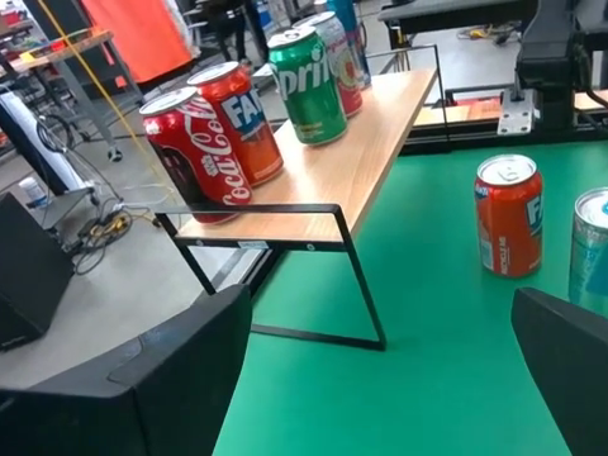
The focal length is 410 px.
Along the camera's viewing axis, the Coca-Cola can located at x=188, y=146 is 36.8 cm out.
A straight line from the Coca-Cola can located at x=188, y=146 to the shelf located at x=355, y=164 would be 16.7 cm long.
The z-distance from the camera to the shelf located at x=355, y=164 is 43.2 cm.
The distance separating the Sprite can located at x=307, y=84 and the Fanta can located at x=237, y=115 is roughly 8.8 cm.
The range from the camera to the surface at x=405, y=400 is 36.2 cm.
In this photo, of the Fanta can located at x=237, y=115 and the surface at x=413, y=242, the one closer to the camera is the Fanta can located at x=237, y=115.
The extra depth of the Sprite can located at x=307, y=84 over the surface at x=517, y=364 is 9.5 cm.
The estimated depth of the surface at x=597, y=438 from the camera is 7.1 cm.
